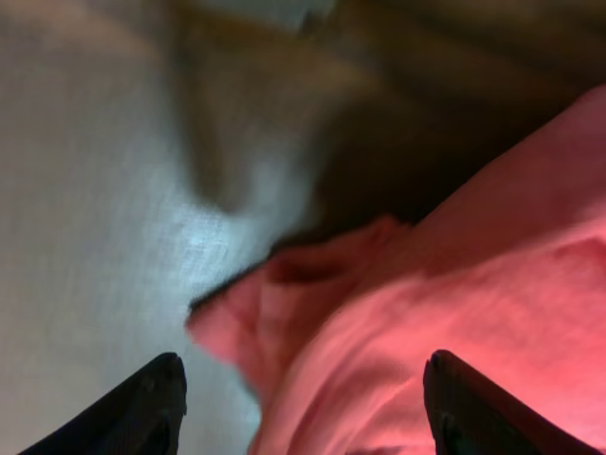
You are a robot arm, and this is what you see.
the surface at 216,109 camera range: 12.1 centimeters
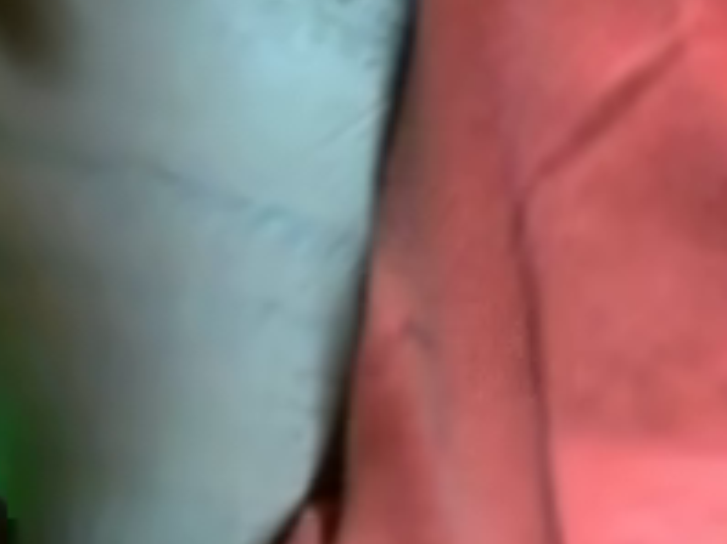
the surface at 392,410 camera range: 14.6 centimeters
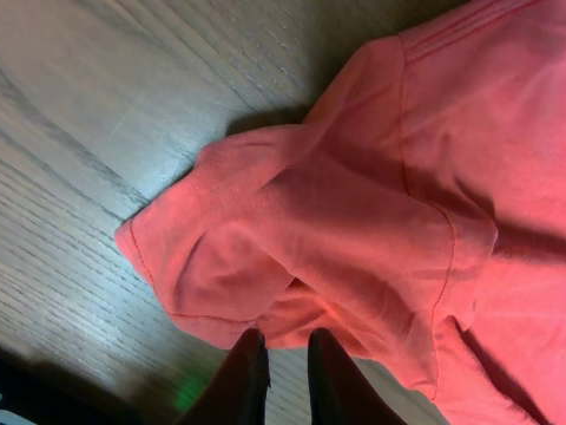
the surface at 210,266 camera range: 19.4 centimeters
